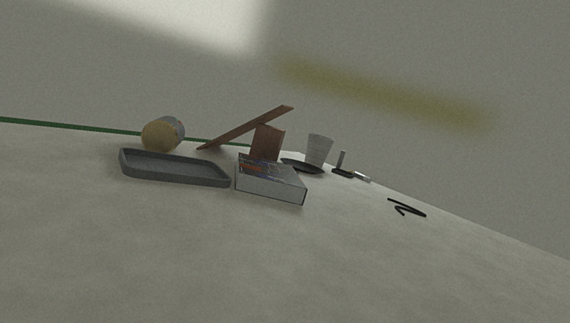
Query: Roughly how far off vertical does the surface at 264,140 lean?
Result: 0 degrees
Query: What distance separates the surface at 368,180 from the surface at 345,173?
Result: 83 millimetres
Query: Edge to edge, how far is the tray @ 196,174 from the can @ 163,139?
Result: 22 millimetres
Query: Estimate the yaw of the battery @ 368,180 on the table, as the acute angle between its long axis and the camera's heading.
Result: 42 degrees
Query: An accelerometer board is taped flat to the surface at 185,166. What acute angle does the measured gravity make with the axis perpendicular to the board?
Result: 1 degree
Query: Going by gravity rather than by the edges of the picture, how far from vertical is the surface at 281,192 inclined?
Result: 0 degrees
